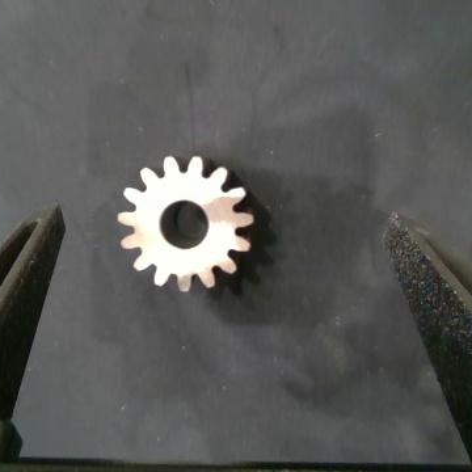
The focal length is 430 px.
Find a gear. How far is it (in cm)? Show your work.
Pixel: (186, 189)
Endpoints: (122, 223), (251, 223)
Apparent span = 251 - 122 = 129 px
True span ≈ 4.0 cm
Depth = focal length · true span / apparent span = 430 · 4.0 / 129 = 13.3 cm
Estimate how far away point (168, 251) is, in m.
0.133
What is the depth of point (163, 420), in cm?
17.1
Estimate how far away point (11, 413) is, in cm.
8.8
